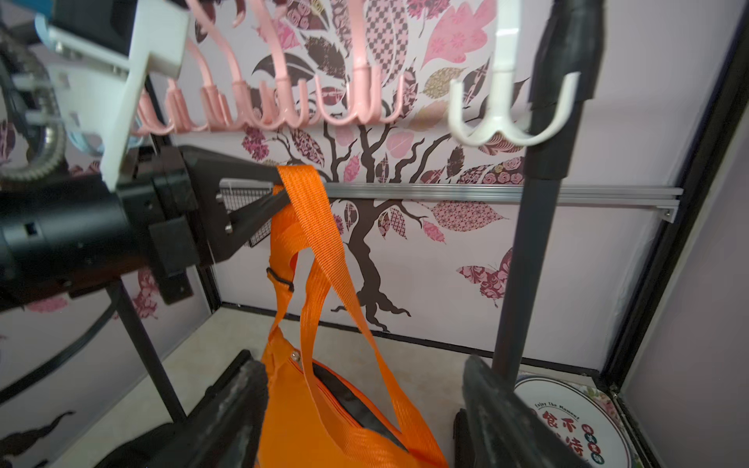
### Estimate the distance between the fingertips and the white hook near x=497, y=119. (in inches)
6.2 in

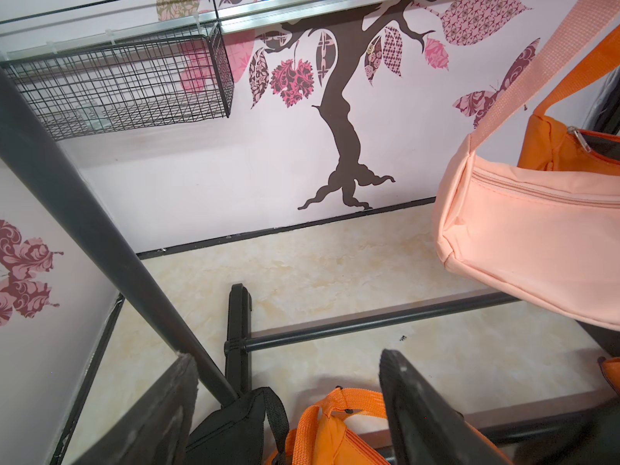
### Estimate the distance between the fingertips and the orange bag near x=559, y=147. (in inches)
14.3 in

